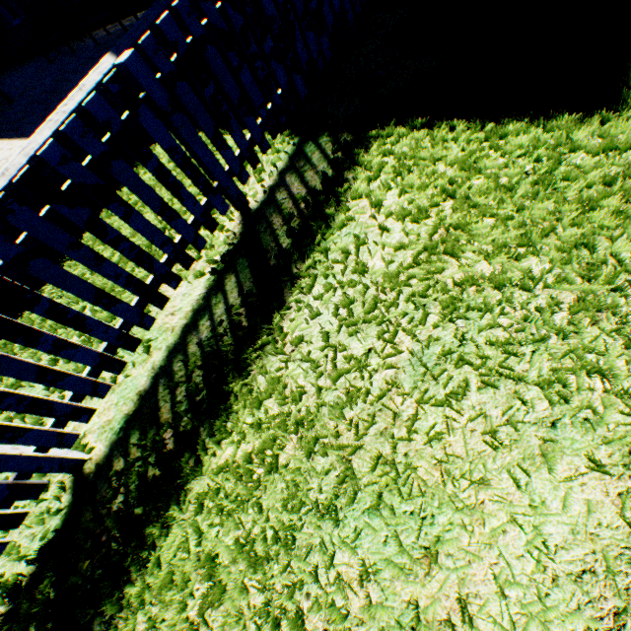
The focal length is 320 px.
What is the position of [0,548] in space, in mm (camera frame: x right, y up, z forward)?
(-2207, -1634, 2211)

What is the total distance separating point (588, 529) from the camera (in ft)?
4.33

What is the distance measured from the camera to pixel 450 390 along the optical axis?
1.71 m

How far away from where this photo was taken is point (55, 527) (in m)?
2.38

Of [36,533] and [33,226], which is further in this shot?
[36,533]

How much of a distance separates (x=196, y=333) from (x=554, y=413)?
2483 mm

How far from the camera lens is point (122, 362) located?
2564mm

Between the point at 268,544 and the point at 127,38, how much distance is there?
6.44 m

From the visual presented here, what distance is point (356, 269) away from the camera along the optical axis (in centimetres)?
229

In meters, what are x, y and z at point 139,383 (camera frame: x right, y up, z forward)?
(-1.51, -0.58, 2.70)

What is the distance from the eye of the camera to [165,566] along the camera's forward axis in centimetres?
193

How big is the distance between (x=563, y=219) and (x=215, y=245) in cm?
274

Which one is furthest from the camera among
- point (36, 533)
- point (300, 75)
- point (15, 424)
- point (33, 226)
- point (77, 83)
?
point (77, 83)

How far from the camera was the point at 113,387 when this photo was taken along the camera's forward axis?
110 inches

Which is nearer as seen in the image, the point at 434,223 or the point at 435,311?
the point at 435,311

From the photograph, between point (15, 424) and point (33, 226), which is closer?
point (33, 226)

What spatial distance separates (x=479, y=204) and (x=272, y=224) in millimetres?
1708

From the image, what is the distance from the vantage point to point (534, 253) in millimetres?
1841

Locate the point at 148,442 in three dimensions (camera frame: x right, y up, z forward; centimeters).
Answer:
(-127, -96, 239)

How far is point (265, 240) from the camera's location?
2873mm

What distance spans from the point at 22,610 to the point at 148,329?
78.8 inches

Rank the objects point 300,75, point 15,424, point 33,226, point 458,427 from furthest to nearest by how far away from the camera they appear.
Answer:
point 300,75 > point 15,424 > point 33,226 > point 458,427

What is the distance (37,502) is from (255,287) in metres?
2.44
